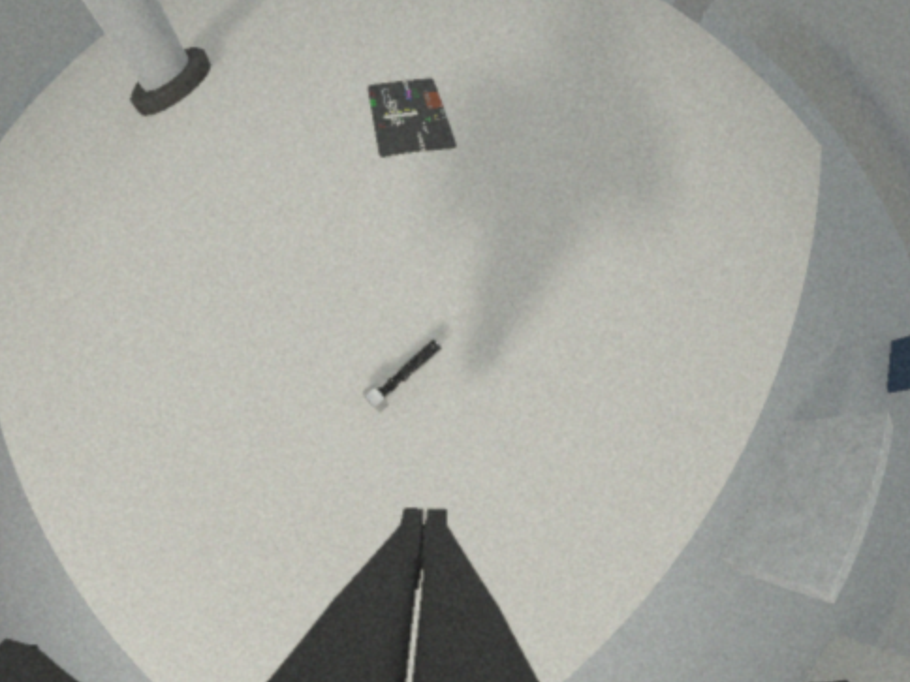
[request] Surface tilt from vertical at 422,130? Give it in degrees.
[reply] 90°
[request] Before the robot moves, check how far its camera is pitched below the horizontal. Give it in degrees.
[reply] 76°
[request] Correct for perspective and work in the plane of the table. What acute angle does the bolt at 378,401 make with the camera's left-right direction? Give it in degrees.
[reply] 43°
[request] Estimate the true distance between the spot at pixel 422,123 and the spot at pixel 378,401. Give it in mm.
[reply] 197 millimetres
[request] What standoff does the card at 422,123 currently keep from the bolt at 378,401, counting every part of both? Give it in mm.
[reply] 132 millimetres
